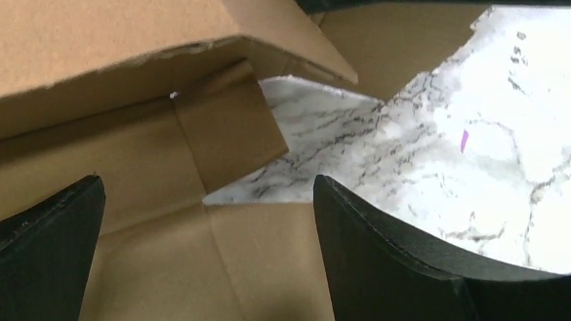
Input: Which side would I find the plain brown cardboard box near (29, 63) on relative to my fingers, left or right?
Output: left
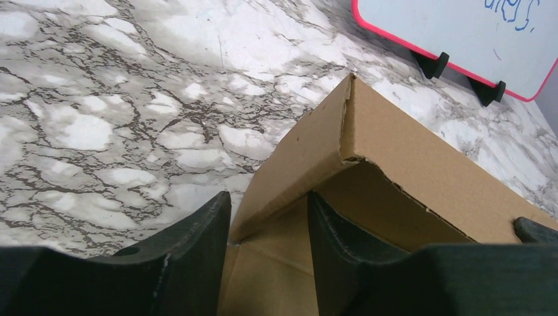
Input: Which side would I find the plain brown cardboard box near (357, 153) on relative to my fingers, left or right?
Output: right
